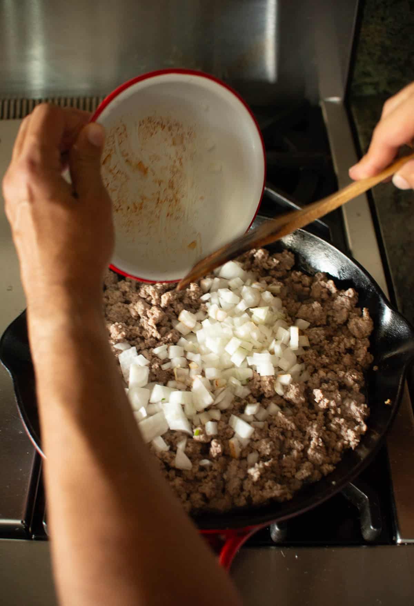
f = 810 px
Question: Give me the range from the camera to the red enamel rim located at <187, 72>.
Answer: about 62.4 cm

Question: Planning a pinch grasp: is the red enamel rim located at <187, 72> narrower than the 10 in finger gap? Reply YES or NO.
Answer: YES

